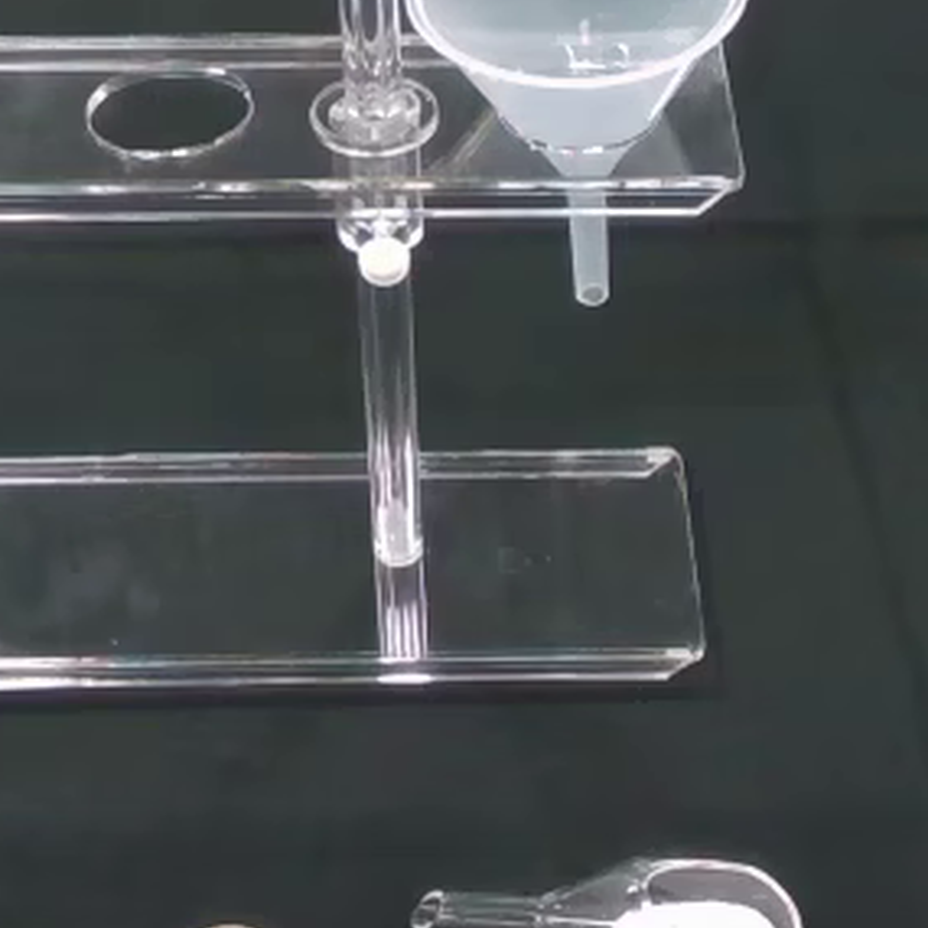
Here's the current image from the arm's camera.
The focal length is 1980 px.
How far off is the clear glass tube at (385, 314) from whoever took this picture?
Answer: approximately 58 centimeters
